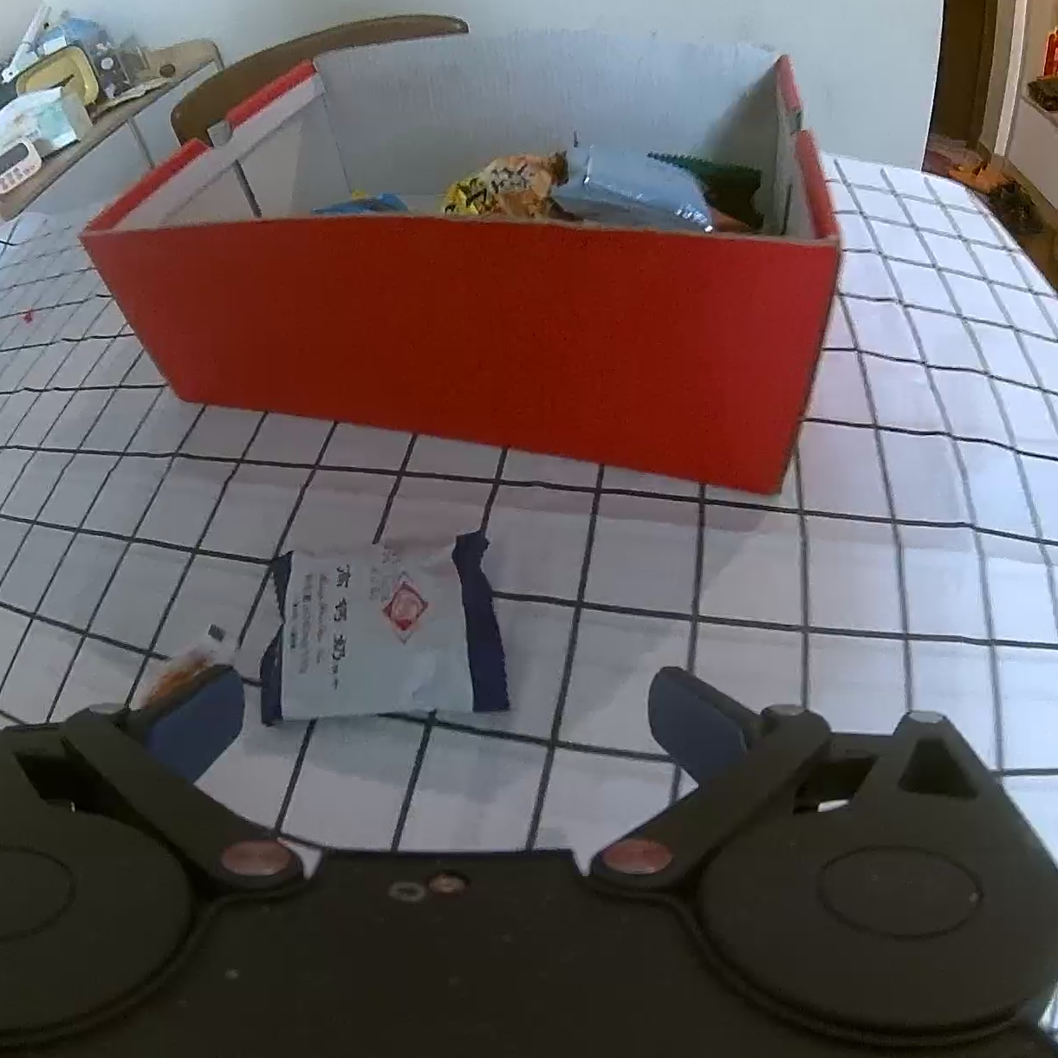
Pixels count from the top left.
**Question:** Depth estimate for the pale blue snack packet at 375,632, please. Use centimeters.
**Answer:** about 19.8 cm

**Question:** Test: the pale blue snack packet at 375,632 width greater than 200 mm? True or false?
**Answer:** false

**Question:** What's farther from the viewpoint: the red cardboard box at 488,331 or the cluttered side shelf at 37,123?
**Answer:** the cluttered side shelf

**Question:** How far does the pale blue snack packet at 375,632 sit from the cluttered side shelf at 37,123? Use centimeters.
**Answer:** about 93.3 cm

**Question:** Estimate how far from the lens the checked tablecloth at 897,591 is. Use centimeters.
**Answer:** about 18.6 cm

